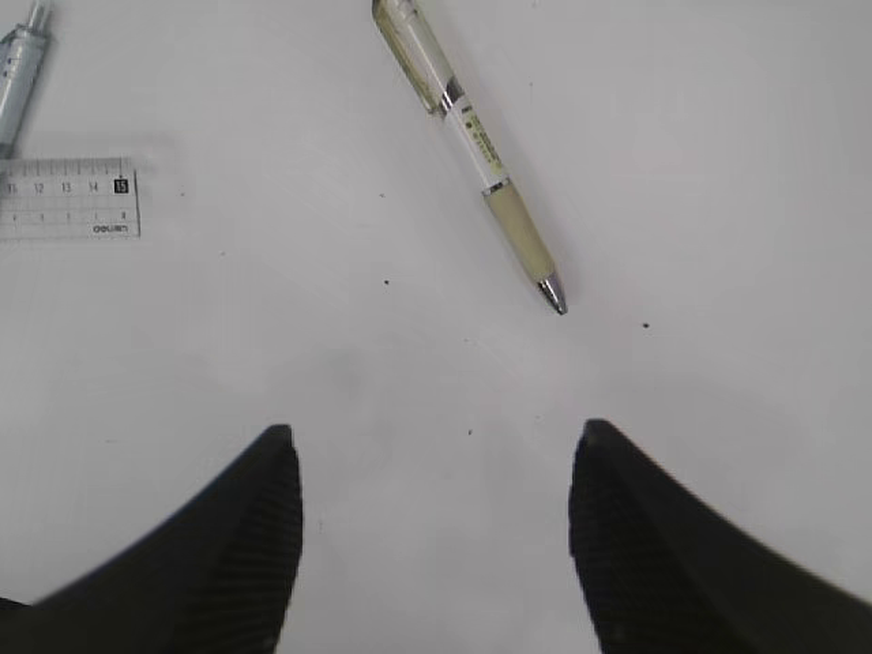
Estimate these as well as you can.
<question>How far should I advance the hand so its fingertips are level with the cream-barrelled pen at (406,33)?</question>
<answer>6.0 in</answer>
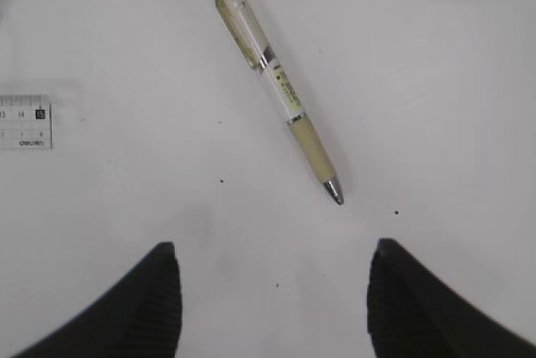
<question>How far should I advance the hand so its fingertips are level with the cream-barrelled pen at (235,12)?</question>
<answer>6.2 in</answer>
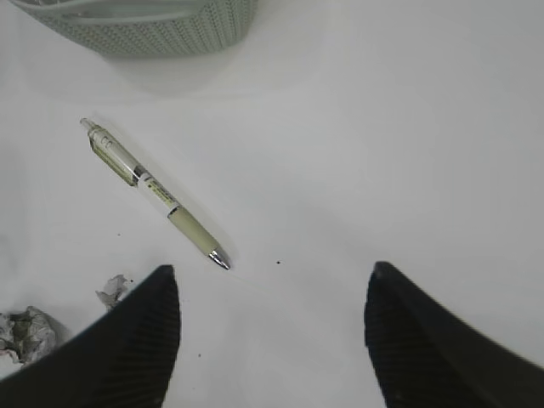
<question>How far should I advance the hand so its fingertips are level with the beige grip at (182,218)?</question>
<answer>5.9 in</answer>
